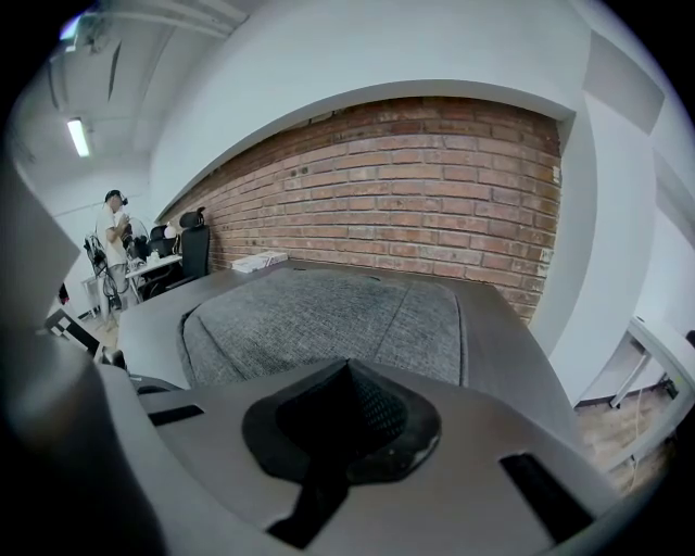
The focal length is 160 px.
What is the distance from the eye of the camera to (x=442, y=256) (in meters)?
0.56

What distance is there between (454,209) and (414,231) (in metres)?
0.17

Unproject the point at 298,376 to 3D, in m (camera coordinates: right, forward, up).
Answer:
(-0.028, 0.081, -0.054)

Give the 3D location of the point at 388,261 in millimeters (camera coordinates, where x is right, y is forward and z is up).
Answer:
(160, 652, 73)

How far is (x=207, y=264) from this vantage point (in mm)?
1089

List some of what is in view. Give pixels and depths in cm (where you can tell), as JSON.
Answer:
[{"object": "brick wall", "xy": [434, 186], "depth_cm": 48.8}, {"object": "chair", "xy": [192, 248]}, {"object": "person", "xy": [111, 234]}]

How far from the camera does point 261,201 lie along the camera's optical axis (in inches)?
32.82

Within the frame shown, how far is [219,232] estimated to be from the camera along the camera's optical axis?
44.70 inches

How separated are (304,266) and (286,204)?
13.66 inches

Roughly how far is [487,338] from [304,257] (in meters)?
0.79

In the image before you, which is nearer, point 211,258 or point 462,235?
point 462,235

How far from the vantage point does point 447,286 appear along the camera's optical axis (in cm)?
50.2

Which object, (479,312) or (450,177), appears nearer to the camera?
(479,312)

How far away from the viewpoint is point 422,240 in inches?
22.39

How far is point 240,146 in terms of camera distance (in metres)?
0.66

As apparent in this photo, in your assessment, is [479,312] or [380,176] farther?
[380,176]

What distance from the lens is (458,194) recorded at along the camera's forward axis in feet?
1.52

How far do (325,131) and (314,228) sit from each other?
17.35 inches
